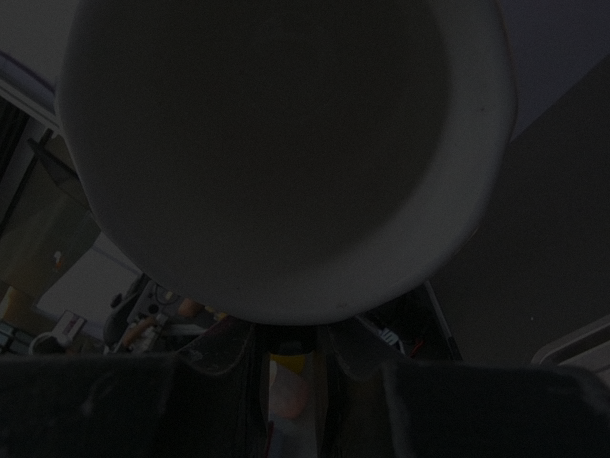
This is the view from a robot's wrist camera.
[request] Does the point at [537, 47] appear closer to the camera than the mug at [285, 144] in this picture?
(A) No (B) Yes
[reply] A
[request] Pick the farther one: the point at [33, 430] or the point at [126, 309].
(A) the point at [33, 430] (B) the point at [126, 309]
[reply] B
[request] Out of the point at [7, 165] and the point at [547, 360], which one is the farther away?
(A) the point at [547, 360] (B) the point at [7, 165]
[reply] B
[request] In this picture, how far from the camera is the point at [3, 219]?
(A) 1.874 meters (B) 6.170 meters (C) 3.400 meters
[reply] C
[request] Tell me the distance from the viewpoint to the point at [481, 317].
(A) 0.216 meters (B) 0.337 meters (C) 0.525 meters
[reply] C
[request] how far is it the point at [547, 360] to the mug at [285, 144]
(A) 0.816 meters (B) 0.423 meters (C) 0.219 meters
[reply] B
